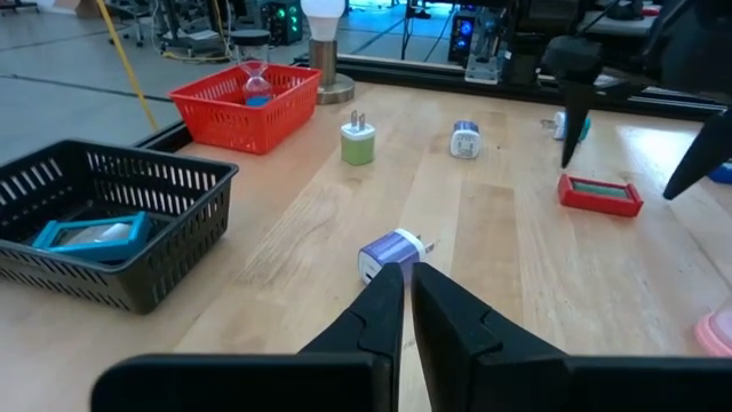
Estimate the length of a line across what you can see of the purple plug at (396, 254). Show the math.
True size ≈ 4.6 cm
Opposite edges: (359, 276), (421, 241)
Size in the image = √((421 - 359)² + (276 - 241)²) = 71 px
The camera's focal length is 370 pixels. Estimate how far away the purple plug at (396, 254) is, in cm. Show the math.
Distance from the camera = focal length · true size / size in the image = 370 · 4.6 / 71 = 24.0 cm
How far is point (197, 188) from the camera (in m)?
0.272
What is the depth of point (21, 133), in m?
2.227
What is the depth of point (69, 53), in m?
3.679
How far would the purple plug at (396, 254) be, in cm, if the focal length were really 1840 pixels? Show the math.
Distance from the camera = focal length · true size / size in the image = 1840 · 4.6 / 71 = 119.2 cm
